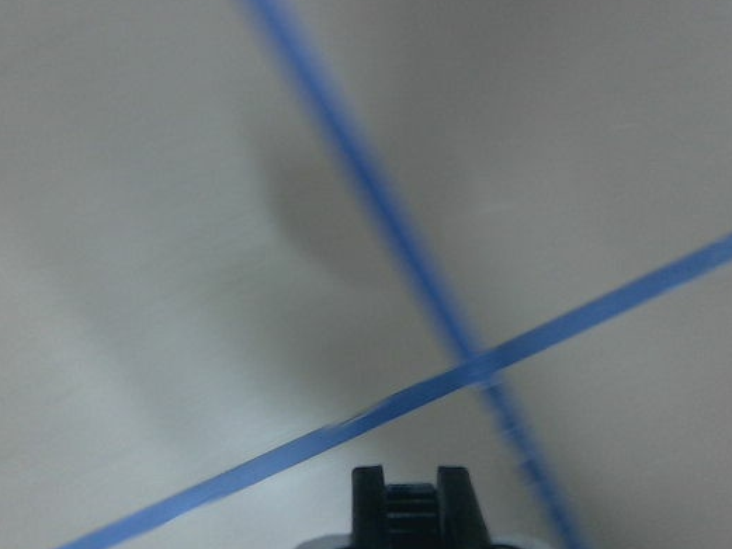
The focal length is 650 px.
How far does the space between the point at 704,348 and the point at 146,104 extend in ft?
0.786

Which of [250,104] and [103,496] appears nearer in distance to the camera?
[250,104]

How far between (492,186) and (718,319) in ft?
0.366

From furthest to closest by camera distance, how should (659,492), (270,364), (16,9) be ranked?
(659,492), (270,364), (16,9)

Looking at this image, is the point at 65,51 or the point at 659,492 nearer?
the point at 65,51

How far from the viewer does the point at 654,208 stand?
253 millimetres

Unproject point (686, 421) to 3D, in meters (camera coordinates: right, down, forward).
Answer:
(0.137, 0.063, 0.280)

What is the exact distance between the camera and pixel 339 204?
0.802 ft

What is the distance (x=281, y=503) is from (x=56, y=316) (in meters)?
0.120

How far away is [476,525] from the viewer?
0.129 m

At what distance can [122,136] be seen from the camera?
0.232 metres

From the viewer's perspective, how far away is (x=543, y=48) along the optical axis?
0.768 ft

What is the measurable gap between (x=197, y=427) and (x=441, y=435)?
10.1cm

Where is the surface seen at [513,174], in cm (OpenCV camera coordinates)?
(5.6, -3.8, 24.6)

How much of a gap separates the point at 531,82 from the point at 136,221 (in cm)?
15.3

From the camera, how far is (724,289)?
265 mm

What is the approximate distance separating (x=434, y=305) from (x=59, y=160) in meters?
0.149

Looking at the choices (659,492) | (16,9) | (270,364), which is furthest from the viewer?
(659,492)

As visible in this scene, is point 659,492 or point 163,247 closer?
point 163,247

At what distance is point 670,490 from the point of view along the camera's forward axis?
289mm

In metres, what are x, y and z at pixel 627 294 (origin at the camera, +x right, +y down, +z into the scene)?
(0.105, 0.008, 0.262)

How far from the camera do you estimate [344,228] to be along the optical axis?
0.810ft

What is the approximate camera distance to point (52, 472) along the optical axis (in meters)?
0.267
